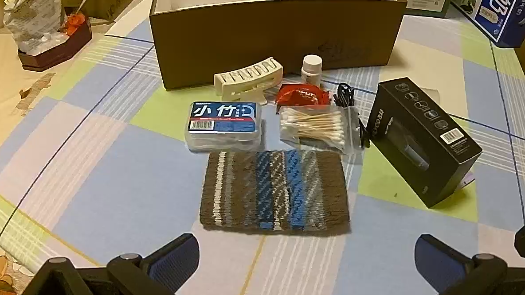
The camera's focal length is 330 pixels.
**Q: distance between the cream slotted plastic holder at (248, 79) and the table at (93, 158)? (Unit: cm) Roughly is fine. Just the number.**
22

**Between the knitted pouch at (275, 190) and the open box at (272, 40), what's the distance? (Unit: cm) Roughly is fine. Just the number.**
21

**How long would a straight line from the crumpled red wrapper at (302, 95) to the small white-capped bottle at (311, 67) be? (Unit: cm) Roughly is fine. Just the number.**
5

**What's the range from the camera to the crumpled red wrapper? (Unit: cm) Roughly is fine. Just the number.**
41

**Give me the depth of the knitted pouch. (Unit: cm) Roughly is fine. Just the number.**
31

